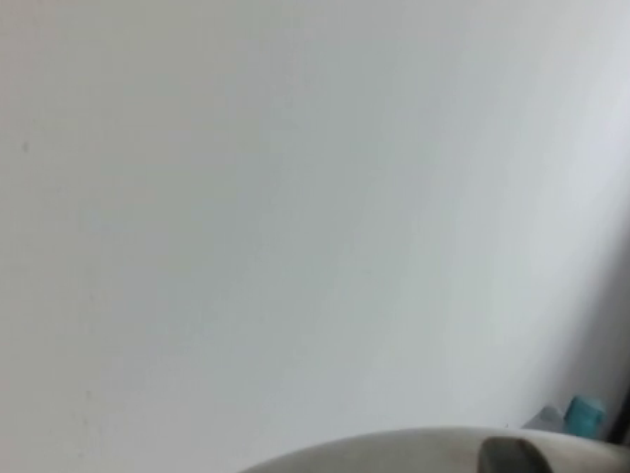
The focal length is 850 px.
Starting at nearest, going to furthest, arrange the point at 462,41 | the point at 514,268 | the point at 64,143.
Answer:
the point at 64,143 < the point at 462,41 < the point at 514,268

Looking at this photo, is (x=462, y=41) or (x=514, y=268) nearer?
(x=462, y=41)

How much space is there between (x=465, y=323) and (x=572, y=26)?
0.353 meters

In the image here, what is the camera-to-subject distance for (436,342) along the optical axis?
95.6 centimetres

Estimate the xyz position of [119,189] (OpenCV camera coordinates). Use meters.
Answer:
(-0.100, -0.024, 0.440)

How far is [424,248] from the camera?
82.0cm

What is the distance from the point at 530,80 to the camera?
89.0 cm

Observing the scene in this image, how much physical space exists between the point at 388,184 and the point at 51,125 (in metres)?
0.362

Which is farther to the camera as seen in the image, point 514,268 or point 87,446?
point 514,268

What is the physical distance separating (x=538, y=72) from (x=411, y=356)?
324 mm

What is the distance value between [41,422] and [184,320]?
0.108m

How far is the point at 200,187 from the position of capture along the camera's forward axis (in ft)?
1.631

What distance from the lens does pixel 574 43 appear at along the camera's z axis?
3.130 ft

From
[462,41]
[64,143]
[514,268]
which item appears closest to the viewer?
[64,143]

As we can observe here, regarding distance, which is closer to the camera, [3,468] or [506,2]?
[3,468]

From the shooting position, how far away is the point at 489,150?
86.8cm

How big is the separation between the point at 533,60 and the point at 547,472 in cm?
82.2

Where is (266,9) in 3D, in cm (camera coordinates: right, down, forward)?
(-2.6, -12.5, 48.2)

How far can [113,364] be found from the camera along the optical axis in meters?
0.496

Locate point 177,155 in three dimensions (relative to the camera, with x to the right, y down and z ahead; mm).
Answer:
(-74, -44, 467)

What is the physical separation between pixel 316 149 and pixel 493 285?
53.4 centimetres

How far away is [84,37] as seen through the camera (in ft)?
1.249

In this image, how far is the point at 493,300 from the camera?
108.3 cm
